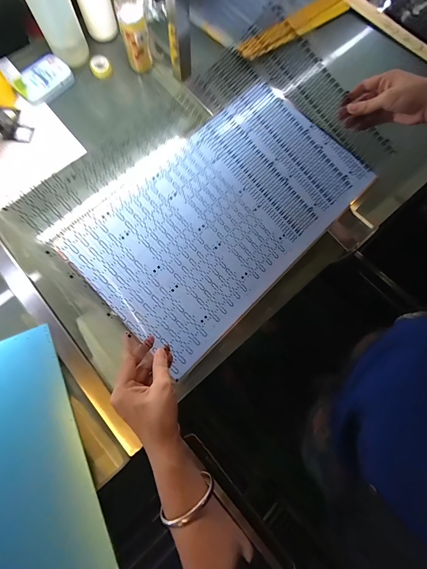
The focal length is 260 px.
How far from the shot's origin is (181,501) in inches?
10.97

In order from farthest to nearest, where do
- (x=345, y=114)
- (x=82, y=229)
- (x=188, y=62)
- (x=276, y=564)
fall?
1. (x=276, y=564)
2. (x=188, y=62)
3. (x=345, y=114)
4. (x=82, y=229)

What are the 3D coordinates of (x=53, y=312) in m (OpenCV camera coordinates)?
(-0.274, 0.046, 0.444)

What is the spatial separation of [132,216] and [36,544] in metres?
0.709

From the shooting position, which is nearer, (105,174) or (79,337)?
(105,174)

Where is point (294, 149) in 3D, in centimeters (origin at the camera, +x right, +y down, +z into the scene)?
(14.2, -24.0, 45.1)

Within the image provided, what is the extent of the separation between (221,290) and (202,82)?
0.353m

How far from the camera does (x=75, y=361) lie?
438mm

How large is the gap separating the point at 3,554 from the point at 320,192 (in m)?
0.912

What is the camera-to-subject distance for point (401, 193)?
0.539 m

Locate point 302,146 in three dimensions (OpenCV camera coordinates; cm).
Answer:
(15.7, -24.7, 45.1)

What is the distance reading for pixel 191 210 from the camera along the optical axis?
41.0cm

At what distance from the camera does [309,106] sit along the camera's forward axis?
0.441 metres

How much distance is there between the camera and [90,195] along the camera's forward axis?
1.178 feet

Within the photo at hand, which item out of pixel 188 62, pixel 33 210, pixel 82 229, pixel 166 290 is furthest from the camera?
pixel 188 62

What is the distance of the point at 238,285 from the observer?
1.428ft

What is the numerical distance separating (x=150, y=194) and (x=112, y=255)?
0.112m

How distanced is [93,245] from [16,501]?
2.086ft

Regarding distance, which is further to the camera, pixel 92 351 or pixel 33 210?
pixel 92 351

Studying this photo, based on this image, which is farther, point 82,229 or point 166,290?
point 166,290

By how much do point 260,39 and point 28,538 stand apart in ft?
3.460

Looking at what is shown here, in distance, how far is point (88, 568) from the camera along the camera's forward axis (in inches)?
23.99

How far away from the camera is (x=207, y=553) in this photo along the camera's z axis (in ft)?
0.861
